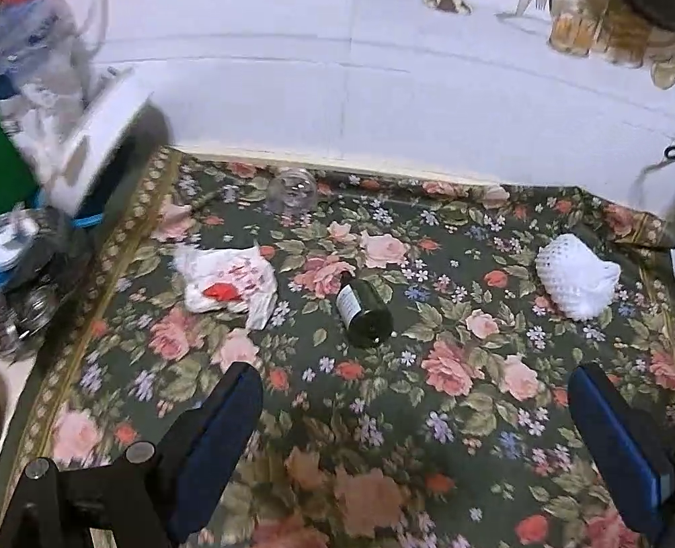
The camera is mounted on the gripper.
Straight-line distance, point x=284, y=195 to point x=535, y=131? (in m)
Around 0.330 metres.
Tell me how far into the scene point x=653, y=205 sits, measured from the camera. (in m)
0.490 metres from the camera.
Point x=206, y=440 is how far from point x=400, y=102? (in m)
0.464 metres or so.
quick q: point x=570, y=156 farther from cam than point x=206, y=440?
yep
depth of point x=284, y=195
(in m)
It's 0.512 metres away.
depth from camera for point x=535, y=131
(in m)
It's about 0.457 metres away.
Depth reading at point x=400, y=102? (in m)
Its depth is about 0.466 metres.
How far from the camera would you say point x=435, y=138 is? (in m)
Depth: 0.493 metres.
